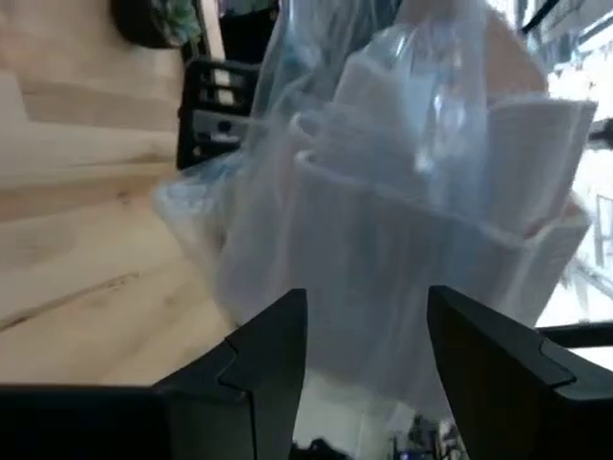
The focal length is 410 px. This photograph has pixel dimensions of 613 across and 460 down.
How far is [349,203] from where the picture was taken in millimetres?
123

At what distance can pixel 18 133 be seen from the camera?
392mm

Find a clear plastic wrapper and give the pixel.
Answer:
(427, 77)

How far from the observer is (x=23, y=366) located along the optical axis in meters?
0.366

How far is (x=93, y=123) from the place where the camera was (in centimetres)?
48.7

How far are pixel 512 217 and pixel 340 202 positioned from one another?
0.163 feet

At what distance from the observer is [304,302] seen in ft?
0.315

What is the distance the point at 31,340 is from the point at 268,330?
0.391 metres

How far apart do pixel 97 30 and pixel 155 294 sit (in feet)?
1.101

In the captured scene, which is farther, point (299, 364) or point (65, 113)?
point (65, 113)

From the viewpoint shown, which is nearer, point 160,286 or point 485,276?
point 485,276

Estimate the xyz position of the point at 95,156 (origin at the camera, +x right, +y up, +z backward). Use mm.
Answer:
(-241, 84, -483)

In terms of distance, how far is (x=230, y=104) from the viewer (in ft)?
0.697

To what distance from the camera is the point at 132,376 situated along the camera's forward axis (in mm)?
491

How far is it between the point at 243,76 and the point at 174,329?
0.462 m

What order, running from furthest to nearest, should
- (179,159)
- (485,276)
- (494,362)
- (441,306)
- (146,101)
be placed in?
(146,101)
(179,159)
(485,276)
(441,306)
(494,362)

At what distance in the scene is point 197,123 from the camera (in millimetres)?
209

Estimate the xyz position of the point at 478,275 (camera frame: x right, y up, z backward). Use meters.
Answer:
(0.049, -0.013, -0.116)
